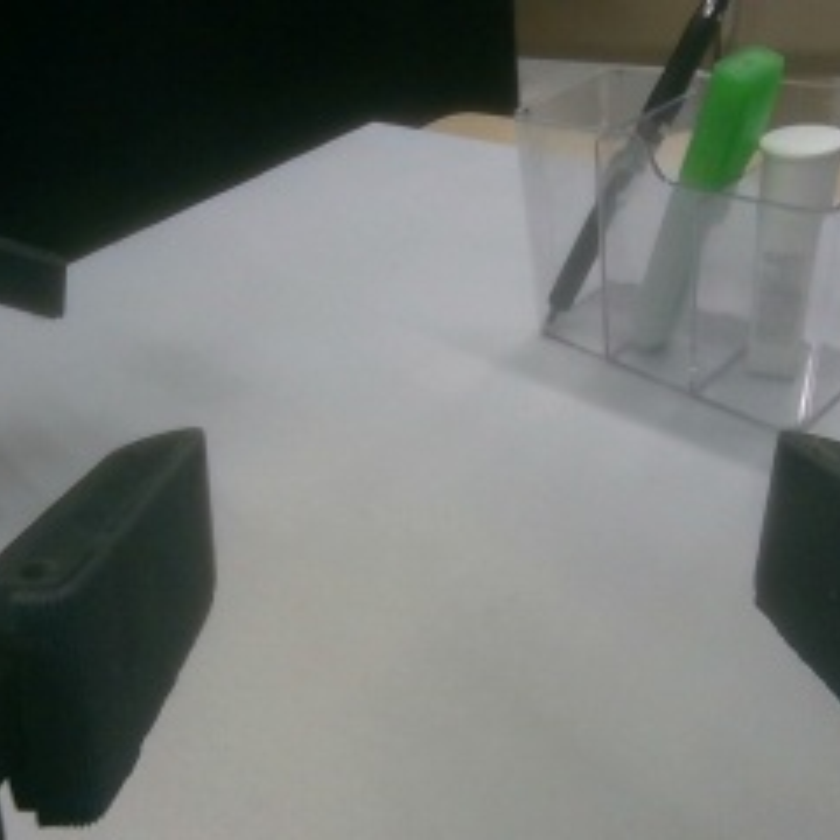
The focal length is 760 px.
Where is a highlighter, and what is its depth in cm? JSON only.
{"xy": [740, 103], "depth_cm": 23.7}
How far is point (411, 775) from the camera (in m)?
0.201
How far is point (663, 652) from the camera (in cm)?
21.6
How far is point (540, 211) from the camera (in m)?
0.310
